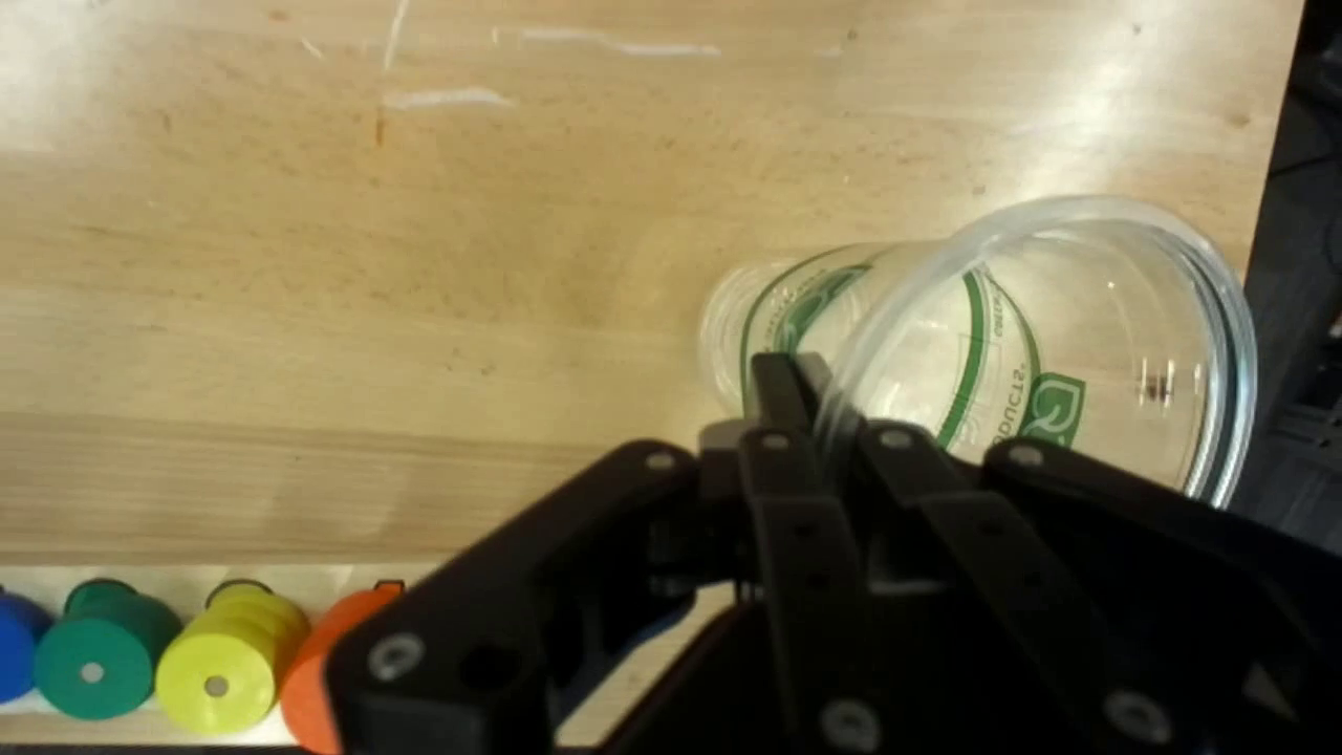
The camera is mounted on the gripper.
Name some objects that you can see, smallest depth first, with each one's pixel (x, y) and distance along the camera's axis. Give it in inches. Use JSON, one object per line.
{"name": "yellow cylinder", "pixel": [224, 673], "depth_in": 9.5}
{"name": "green cylinder", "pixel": [100, 660], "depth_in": 9.7}
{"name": "blue cylinder", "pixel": [23, 622], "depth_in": 9.9}

